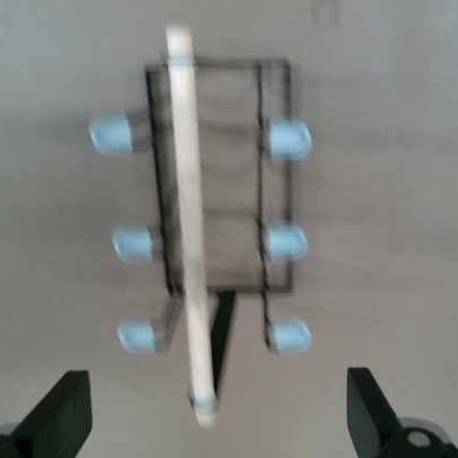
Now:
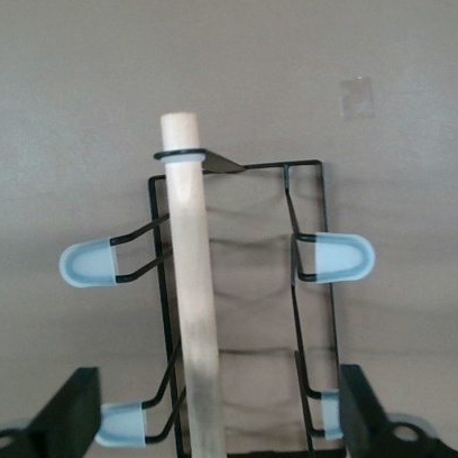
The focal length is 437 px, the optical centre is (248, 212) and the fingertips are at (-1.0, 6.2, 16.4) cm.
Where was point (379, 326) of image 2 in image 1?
[325, 198]
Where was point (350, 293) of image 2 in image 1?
[305, 173]
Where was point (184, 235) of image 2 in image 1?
[181, 125]
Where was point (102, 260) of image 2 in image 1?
[122, 137]
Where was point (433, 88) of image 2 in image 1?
[388, 2]
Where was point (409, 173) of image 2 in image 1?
[360, 75]
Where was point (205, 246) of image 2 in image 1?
[196, 134]
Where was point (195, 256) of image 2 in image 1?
[189, 142]
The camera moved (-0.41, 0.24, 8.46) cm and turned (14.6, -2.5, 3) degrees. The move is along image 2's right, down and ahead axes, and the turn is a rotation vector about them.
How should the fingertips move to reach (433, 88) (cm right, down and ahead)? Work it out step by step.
In image 1: (388, 2)
Lens distortion: small
Corrected for the turn = (388, 2) rotated by (-14.6, 2.5, -3) degrees = (389, 118)
Shift in x = 389 − 433 = -44 px
Pixels from centre = 389 − 248 = 141 px
Depth = (focal length × move right − pixels from centre × move ahead) / shift = (437 × (-0.41) − 141 × 8.46) / (-44) = (-179.17 − 1192.86) / (-44) = -1372.03 / (-44) = 31.2 cm
Right of the camera ≈ 13.3 cm
Down from the camera ≈ -8.9 cm
From the fingertips = (right, down, depth) − fingertips = (13.3, -8.9, 31.2) − (-1.0, 6.2, 16.4) = (14.3, -15.1, 14.8) cm
Between the fingers? no
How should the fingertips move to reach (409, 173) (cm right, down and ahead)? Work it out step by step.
In image 1: (360, 75)
Lens distortion: small
Corrected for the turn = (360, 75) rotated by (-14.6, 2.5, -3) degrees = (371, 184)
Shift in x = 371 − 409 = -38 px
Pixels from centre = 371 − 248 = 123 px
Depth = (focal length × move right − pixels from centre × move ahead) / shift = (437 × (-0.41) − 123 × 8.46) / (-38) = (-179.17 − 1040.58) / (-38) = -1219.75 / (-38) = 32.1 cm
Right of the camera = (x − centre x) × depth / focal length = (409 − 248) × 32.1 / 437 = 11.8 cm
Down from the camera = (y − centre y) × depth / focal length = (173 − 212) × 32.1 / 437 = -2.9 cm
From the fingertips = (right, down, depth) − fingertips = (11.8, -2.9, 32.1) − (-1.0, 6.2, 16.4) = (12.8, -9.1, 15.7) cm
Between the fingers? no
